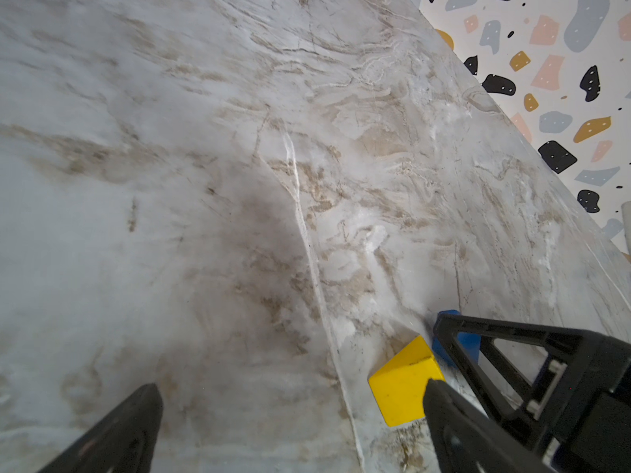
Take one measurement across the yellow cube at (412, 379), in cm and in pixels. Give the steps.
Physical size ≈ 4.2 cm
Edge pixels: (375, 398), (439, 367)
Apparent size = √((439 − 375)² + (398 − 367)²) = 71 px
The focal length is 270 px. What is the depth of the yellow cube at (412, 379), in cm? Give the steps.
Distance = focal length × physical size ÷ apparent size = 270 × 4.2 ÷ 71 = 16.0 cm
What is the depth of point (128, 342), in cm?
12.0
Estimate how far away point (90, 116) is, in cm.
14.1
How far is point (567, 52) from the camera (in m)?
0.36
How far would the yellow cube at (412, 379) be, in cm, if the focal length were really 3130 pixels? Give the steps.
Distance = focal length × physical size ÷ apparent size = 3130 × 4.2 ÷ 71 = 185.2 cm
